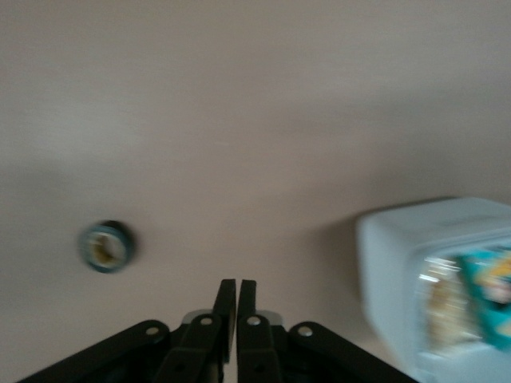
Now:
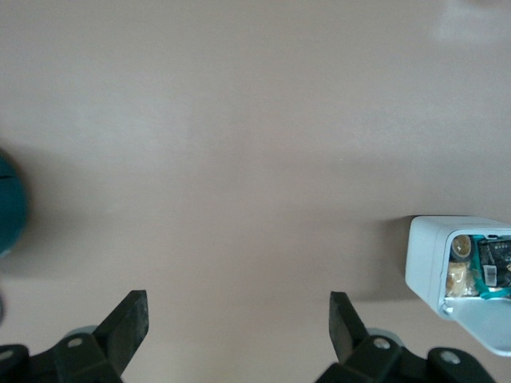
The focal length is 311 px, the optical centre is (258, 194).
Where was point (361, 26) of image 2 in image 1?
out of view
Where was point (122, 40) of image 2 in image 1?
out of view
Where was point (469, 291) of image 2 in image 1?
[470, 334]
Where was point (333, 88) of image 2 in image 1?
[177, 19]
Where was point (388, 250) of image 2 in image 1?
[334, 273]
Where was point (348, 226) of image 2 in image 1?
[261, 248]
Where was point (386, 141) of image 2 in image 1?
[293, 97]
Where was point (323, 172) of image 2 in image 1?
[198, 170]
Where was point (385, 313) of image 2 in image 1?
hidden
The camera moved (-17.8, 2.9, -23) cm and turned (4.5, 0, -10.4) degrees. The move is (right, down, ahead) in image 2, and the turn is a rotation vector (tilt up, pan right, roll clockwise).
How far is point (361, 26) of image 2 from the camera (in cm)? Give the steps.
Same point in image 1: out of view, so can't triangulate
Estimated depth ~ 52.0 cm
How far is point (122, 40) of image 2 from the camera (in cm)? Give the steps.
Same point in image 1: out of view, so can't triangulate
Estimated depth ~ 50.9 cm
